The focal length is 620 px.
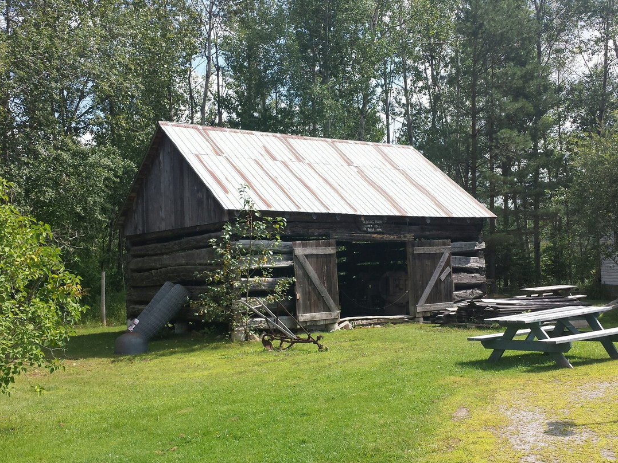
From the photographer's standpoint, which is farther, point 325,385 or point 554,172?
point 554,172

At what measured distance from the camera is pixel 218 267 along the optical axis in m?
14.5

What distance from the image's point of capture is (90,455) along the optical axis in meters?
6.39

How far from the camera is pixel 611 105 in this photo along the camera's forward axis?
3335cm

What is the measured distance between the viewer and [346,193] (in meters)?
17.0

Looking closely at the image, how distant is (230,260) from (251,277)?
50.3 inches

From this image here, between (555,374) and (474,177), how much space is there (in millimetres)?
22068

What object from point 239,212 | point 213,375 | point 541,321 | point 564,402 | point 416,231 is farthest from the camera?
point 416,231

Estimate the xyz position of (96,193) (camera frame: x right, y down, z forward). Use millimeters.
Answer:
(-7763, -1374, 22825)

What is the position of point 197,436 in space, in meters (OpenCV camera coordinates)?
(-1.21, 2.23, 6.79)

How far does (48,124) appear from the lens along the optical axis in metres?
22.0

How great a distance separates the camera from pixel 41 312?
7202 millimetres

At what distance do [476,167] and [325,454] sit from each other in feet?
86.0

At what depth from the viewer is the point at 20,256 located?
7166mm

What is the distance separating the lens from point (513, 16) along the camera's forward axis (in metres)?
27.7

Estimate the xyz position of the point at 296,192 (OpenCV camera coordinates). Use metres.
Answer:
(-0.31, -0.98, 15.86)

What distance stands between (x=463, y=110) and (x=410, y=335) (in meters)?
21.4

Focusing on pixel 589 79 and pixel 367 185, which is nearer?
pixel 367 185

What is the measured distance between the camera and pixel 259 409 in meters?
7.53

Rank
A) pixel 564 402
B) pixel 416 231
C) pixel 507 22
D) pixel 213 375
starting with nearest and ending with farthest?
pixel 564 402
pixel 213 375
pixel 416 231
pixel 507 22

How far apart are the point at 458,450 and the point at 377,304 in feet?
49.4

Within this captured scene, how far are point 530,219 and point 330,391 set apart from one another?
2451cm

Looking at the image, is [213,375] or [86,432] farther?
[213,375]
